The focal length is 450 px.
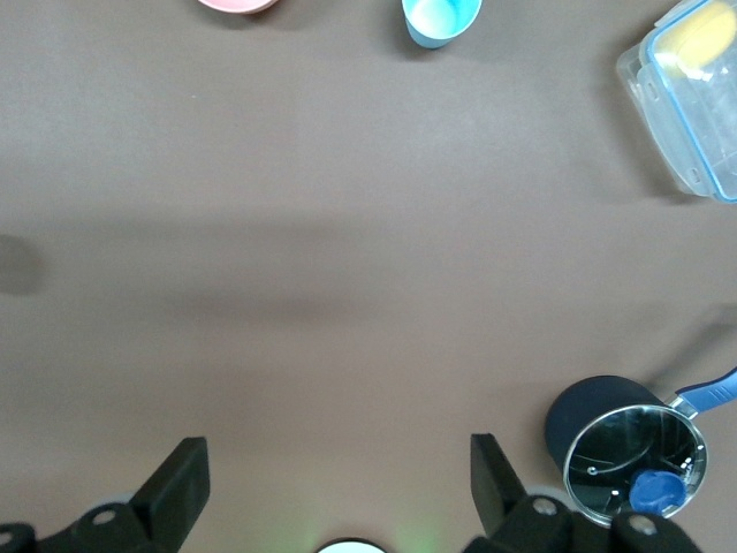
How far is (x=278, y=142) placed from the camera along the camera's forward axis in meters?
0.532

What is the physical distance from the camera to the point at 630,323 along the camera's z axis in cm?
57.8

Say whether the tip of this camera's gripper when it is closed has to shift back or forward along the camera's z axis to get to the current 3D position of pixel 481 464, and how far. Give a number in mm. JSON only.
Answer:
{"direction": "back", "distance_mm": 32}

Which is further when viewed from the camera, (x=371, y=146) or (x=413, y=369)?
(x=413, y=369)

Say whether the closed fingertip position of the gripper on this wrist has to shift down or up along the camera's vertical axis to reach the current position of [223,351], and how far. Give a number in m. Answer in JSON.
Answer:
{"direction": "down", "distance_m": 0.040}

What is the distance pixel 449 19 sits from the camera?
49.2cm

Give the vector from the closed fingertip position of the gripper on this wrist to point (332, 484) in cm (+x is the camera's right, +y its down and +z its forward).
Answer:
(-4.7, 24.3, 48.7)

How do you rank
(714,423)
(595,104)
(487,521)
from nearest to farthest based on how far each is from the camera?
(487,521)
(595,104)
(714,423)

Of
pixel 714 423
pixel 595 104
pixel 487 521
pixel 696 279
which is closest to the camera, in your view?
pixel 487 521

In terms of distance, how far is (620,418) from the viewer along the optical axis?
0.548 m

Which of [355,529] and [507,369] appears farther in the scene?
[355,529]

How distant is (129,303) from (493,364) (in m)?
0.492

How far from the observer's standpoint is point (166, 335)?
59.9cm

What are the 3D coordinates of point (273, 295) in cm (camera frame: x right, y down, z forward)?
(-12.7, 2.2, 58.0)

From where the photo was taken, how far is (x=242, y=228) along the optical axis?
0.559 metres

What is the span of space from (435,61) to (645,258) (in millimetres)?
355

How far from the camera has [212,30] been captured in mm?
504

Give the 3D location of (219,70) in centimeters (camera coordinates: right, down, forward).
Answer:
(-17.7, -24.1, 51.4)

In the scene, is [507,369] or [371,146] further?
[507,369]

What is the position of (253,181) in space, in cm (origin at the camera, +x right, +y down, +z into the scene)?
(-14.4, -11.8, 54.4)

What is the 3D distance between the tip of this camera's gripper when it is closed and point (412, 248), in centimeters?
41.2

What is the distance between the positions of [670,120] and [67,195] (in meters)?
0.700

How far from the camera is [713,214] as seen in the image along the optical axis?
21.29 inches

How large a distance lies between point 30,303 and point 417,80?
0.578 m

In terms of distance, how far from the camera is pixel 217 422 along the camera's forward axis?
0.630 metres

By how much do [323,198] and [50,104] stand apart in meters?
0.344

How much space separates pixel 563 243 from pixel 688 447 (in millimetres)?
290
